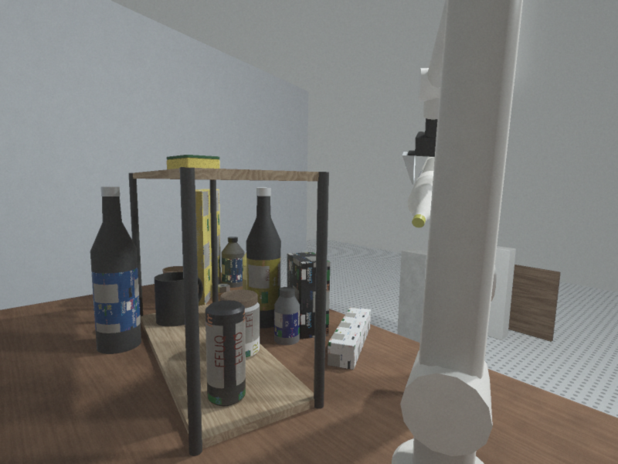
the bottle at column 264, row 259 z-depth (cm)	76.7
measured depth of the can at column 225, row 352 (cm)	48.0
est. distance the bottle at column 264, row 259 to the mug at column 171, row 298 (cm)	20.7
farther from lens, the mug at column 171, row 298 or the surface at column 69, row 378	mug at column 171, row 298
depth reading for the surface at column 174, row 380 (cm)	55.5
the surface at column 157, row 387 z distance from camera (cm)	55.7
straight-line distance the can at column 225, row 352 to the surface at column 432, row 76 (cm)	67.7
viewer distance to the surface at column 497, row 229 (cm)	31.0
